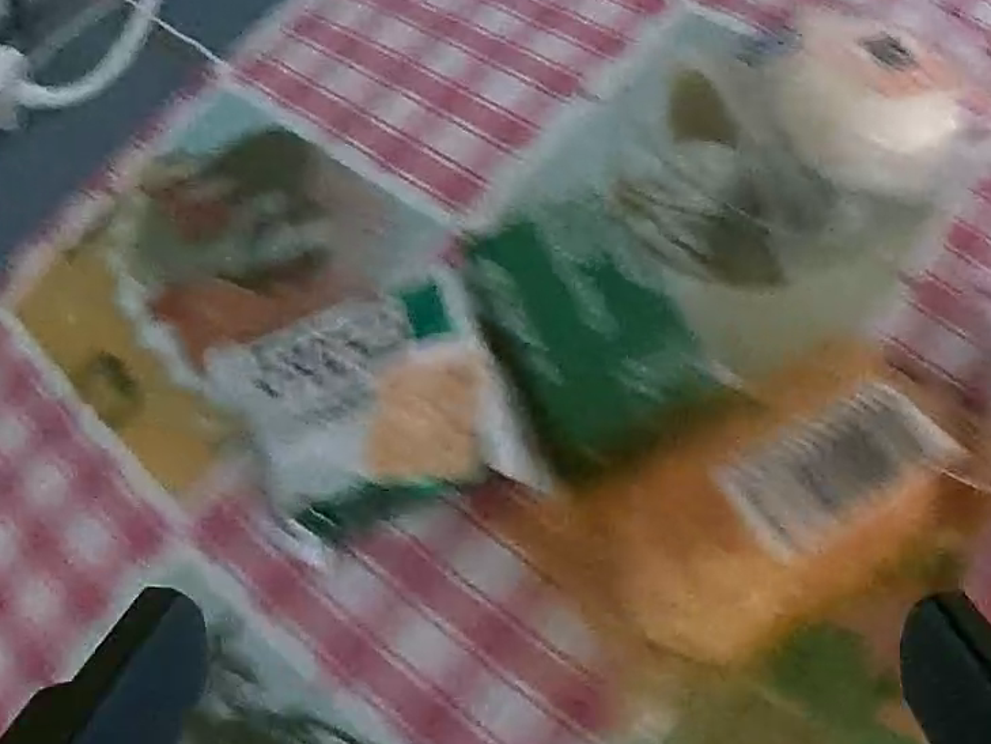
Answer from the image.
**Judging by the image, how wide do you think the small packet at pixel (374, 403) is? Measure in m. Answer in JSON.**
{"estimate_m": 0.06}

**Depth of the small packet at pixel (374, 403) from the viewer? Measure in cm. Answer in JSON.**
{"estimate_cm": 20}

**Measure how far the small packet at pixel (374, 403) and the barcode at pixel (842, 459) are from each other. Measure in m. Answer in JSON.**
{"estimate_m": 0.11}

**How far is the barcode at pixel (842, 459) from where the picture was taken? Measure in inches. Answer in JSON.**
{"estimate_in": 6}

